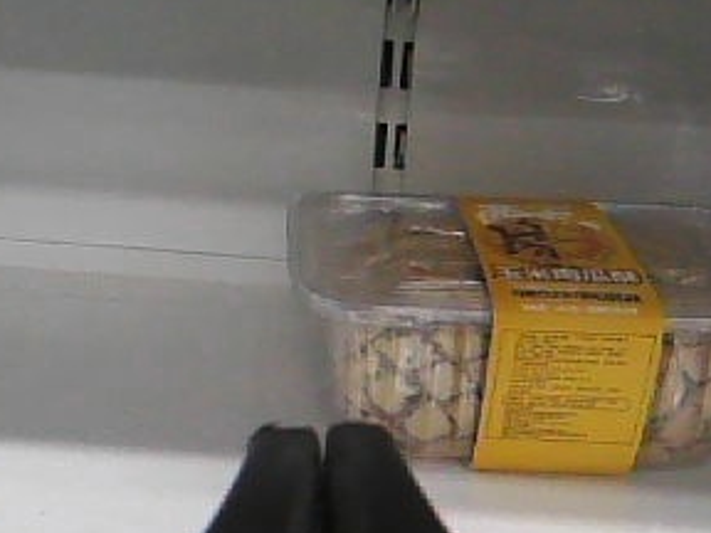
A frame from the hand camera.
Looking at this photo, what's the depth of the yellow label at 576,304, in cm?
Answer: 51.1
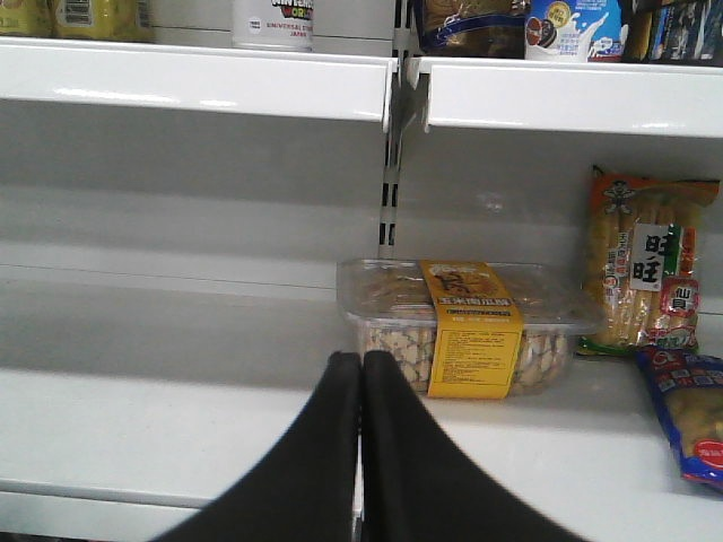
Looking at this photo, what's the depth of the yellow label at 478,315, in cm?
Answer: 47.3
